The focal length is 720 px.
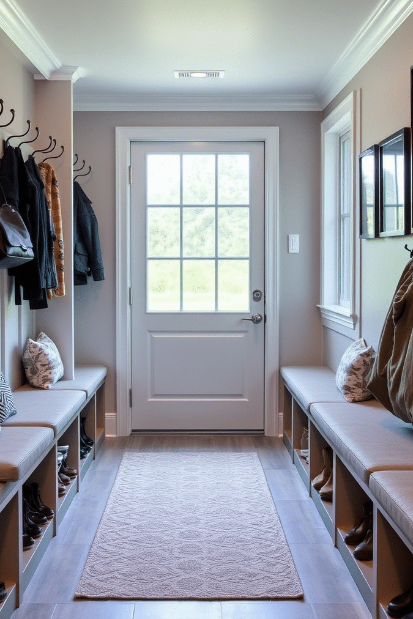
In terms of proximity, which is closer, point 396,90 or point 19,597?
point 19,597

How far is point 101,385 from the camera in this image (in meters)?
4.99

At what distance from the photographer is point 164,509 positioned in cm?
363

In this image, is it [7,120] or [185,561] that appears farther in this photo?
[7,120]

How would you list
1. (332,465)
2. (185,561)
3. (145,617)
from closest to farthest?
(145,617), (185,561), (332,465)

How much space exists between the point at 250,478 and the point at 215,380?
3.67 ft

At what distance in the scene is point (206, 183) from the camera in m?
5.08

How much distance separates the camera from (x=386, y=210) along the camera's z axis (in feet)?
11.3

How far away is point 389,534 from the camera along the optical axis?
2.41 m

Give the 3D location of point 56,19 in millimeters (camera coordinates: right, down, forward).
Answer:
(-714, -1383, 3390)

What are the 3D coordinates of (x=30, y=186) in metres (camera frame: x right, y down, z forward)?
(-0.87, -0.61, 3.55)

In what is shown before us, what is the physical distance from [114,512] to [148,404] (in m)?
1.60

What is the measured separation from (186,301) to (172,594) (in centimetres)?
265

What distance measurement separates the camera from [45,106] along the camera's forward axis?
431 cm

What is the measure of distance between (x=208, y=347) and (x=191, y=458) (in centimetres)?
88

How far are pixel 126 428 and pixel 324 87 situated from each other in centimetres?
270

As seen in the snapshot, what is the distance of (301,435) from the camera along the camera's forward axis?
14.7 ft

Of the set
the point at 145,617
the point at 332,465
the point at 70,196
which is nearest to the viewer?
the point at 145,617

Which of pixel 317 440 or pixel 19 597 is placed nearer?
pixel 19 597

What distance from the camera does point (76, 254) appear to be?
461cm

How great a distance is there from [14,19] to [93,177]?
69.3 inches

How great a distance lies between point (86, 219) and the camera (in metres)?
4.73

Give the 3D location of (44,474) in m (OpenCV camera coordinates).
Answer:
(-0.74, 0.75, 3.29)
